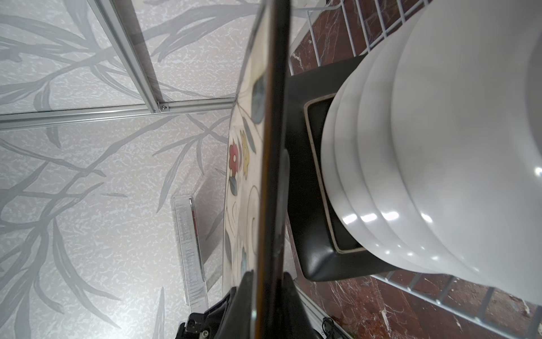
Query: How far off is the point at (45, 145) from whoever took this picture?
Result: 58.7cm or so.
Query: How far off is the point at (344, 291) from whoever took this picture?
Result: 48.3cm or so.
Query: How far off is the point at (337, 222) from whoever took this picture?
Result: 17.8cm or so.
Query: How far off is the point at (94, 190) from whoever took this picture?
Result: 61.7cm or so.
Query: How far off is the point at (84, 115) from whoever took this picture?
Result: 60.8cm or so.
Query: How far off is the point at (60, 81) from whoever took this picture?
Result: 47.5cm or so.
